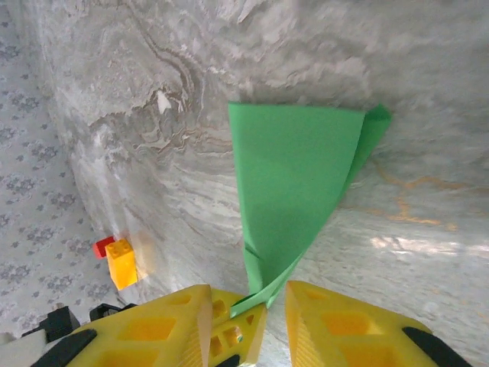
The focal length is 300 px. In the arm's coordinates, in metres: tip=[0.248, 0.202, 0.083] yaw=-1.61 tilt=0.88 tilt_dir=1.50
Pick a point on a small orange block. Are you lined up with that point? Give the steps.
Small orange block: at (121, 264)
Going straight down, the gripper lands at: (365, 220)
Offset right in the image ≈ -0.353 m
Offset up in the image ≈ -0.224 m
Image right, in the arm's axes = (cos(yaw), sin(yaw)) = (cos(-1.61), sin(-1.61)) = (-0.039, -0.999)
Image up, in the arm's axes = (-sin(yaw), cos(yaw)) = (0.999, -0.039)
Move = offset right · image right + offset up · image up = -0.353 · (-0.039, -0.999) + (-0.224) · (0.999, -0.039) = (-0.210, 0.361) m
Goal = tip + move = (0.248, 0.202) + (-0.210, 0.361) = (0.038, 0.563) m
Length of the move = √((-0.210)² + 0.361²) = 0.418 m
Lined up (within 0.02 m)? 0.418 ≥ 0.02, so no
